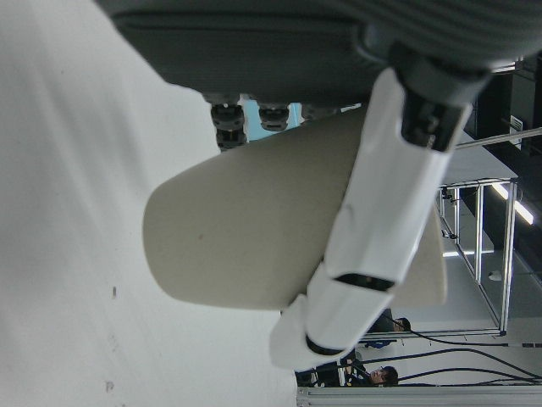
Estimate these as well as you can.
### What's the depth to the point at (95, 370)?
about 24.1 centimeters

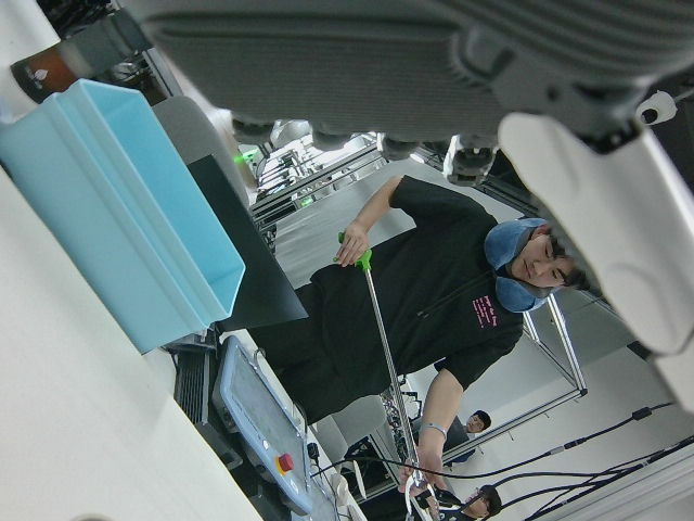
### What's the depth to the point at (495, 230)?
about 145.2 centimeters

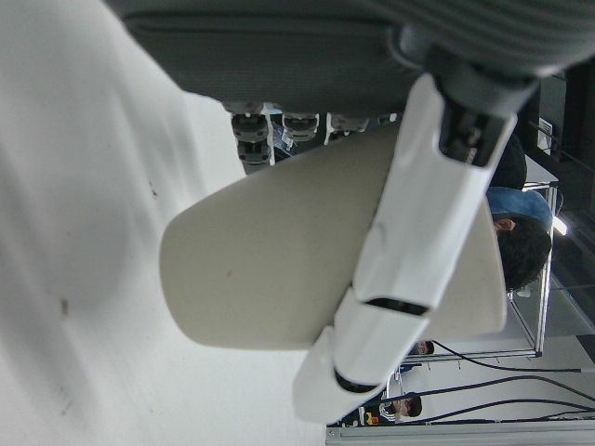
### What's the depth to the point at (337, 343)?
about 10.2 centimeters

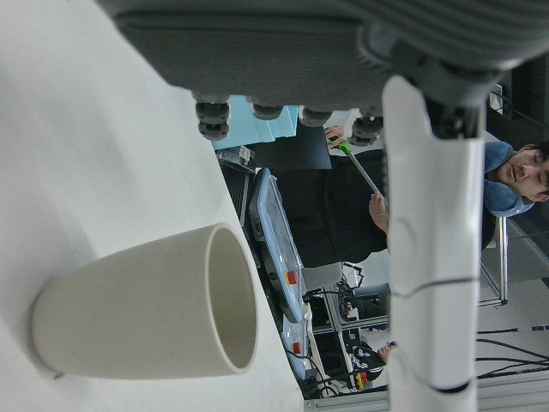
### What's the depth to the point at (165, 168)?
about 40.8 centimeters

